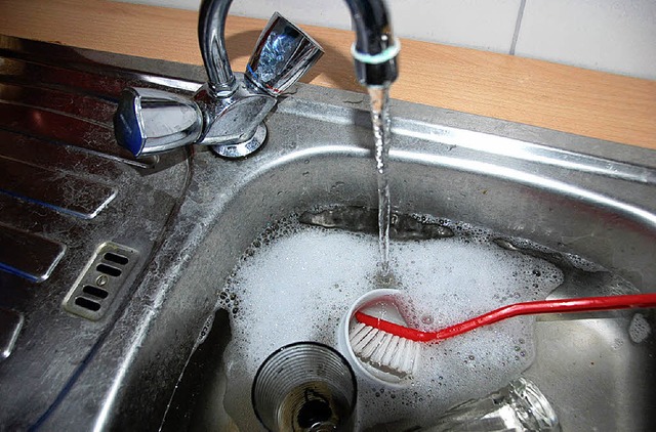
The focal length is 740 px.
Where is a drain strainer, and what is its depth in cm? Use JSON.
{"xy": [100, 281], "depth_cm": 50.0}
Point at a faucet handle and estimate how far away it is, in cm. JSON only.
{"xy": [155, 121], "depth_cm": 45.7}
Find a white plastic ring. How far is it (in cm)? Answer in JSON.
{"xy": [377, 56], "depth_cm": 38.7}
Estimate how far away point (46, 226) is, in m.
0.530
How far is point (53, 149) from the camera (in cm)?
57.5
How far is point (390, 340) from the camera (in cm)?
52.7
